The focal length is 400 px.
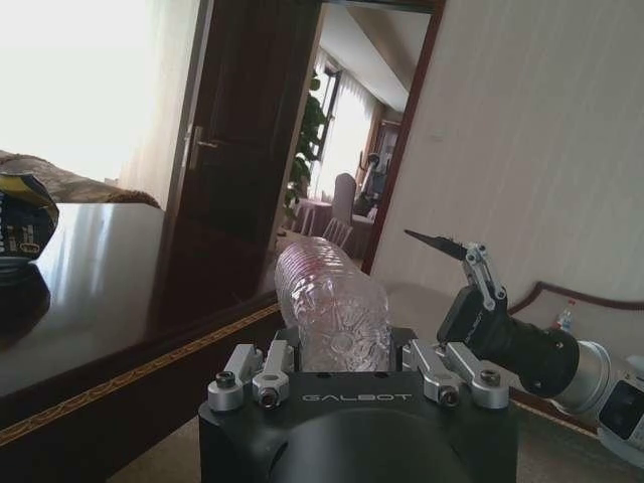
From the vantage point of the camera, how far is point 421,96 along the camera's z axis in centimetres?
231.1

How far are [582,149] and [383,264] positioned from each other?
1.226m

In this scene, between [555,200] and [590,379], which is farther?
[555,200]

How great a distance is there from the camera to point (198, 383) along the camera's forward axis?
45.2 cm

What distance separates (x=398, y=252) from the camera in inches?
95.41

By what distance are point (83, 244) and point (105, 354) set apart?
0.264m

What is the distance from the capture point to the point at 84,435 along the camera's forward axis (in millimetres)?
326

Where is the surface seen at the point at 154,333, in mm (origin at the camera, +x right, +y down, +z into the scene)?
(-164, 87, 383)

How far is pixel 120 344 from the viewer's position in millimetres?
355

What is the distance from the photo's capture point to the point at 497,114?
85.44 inches

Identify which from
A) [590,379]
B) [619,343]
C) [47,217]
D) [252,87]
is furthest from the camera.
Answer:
[252,87]

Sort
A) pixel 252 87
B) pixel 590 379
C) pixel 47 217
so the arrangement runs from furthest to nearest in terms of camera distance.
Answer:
pixel 252 87 > pixel 47 217 > pixel 590 379

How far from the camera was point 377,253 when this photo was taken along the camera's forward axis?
2516 millimetres

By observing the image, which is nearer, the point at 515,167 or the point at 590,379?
the point at 590,379

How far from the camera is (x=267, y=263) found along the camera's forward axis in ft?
2.205

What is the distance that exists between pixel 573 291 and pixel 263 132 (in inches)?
79.30

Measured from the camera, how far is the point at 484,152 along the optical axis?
2221mm

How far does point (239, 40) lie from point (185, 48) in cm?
29.4

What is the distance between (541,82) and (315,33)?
4.650ft

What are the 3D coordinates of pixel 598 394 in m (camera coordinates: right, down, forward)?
(0.255, 0.140, 0.363)

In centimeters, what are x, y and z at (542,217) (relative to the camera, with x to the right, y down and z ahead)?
(118.2, -14.2, 211.9)

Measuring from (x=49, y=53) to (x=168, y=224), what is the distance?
90.36 inches
